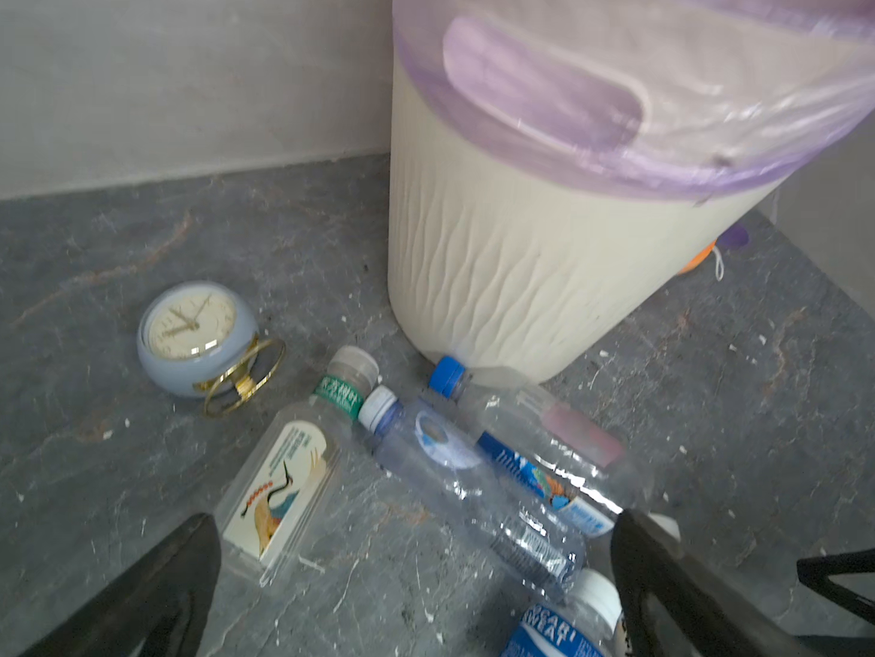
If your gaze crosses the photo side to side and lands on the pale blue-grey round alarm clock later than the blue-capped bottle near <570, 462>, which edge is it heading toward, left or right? Left
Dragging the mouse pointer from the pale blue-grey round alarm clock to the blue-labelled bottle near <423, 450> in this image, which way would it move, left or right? Right
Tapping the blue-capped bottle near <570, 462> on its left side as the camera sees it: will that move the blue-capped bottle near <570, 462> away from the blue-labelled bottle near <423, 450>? Yes
